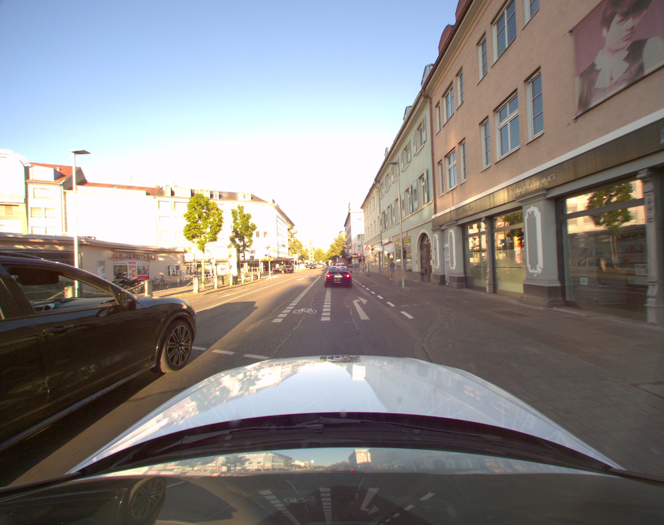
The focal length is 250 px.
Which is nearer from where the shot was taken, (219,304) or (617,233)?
(617,233)

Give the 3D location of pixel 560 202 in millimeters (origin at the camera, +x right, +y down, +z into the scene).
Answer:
(6302, -1617, 6979)

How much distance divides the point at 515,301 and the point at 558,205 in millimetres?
2948

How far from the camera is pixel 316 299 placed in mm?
11432

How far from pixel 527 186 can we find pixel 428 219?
782cm

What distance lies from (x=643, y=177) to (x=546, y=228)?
7.47ft

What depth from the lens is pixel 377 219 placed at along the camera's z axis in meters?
31.6

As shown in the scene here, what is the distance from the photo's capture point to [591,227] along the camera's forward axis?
6.12 meters

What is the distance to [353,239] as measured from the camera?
237 ft

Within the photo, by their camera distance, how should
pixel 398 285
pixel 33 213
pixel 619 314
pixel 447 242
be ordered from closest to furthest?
pixel 619 314, pixel 447 242, pixel 398 285, pixel 33 213

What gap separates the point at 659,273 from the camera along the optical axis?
480 cm

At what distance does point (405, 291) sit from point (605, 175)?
7.78 m

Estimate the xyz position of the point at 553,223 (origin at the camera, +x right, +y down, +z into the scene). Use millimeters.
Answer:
(6122, -1050, 7003)

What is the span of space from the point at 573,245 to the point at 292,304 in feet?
29.1

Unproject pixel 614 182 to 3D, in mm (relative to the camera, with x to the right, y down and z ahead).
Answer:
(6164, -1710, 5513)

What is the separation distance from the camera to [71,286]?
96.5 inches

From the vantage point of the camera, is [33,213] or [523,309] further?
[33,213]

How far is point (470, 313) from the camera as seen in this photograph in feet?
21.8

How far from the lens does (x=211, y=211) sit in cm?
1890

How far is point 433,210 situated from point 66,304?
14.8m

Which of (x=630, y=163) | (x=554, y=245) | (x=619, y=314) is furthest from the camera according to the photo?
(x=554, y=245)

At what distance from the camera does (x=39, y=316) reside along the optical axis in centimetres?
245

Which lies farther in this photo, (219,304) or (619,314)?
(219,304)
